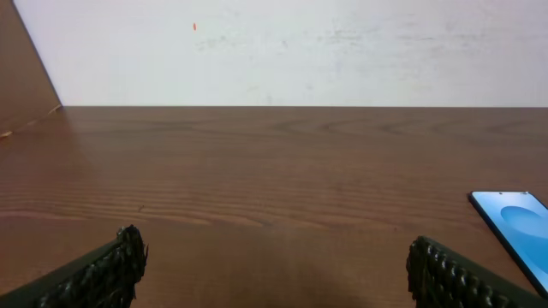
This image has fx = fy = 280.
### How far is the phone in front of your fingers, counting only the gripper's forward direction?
Roughly 7 inches ahead of the tips.

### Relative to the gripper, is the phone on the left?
no

